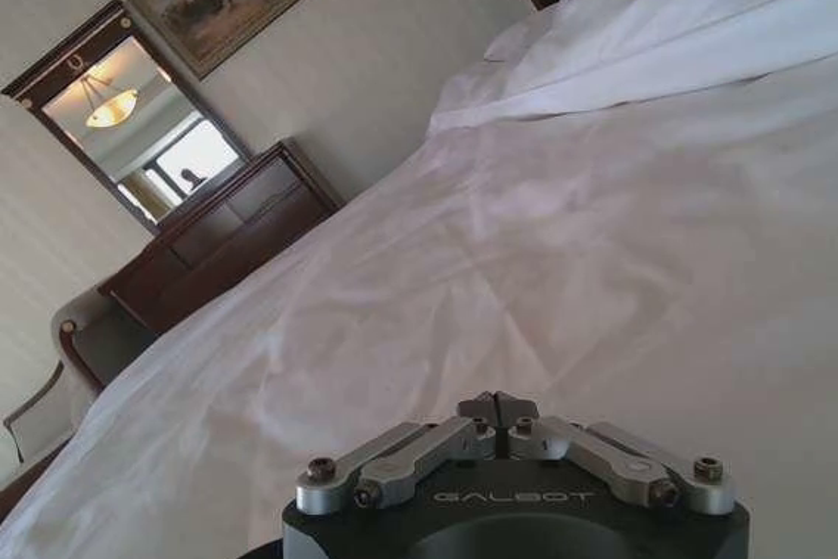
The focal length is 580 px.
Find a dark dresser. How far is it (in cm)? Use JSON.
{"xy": [254, 210], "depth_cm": 286.3}
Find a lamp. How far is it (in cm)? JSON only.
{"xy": [112, 111], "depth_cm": 301.1}
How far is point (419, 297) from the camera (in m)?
0.54
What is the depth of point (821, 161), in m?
0.29
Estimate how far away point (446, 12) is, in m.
3.22
